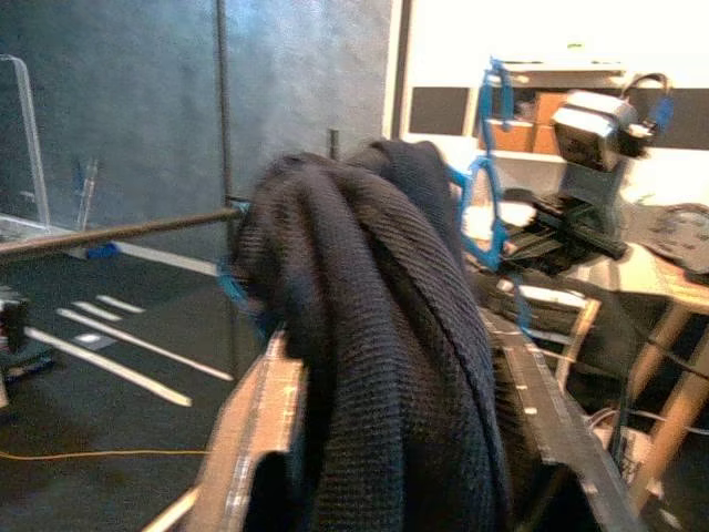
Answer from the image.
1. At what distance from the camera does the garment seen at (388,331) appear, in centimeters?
6.9 centimeters.
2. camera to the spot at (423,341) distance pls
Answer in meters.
0.072 meters.
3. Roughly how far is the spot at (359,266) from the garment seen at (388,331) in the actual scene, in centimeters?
1.2 centimeters.
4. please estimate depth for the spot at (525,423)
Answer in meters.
0.065 meters.
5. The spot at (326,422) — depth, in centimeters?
7.0 centimeters.
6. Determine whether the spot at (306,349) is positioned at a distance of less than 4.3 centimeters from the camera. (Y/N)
N.
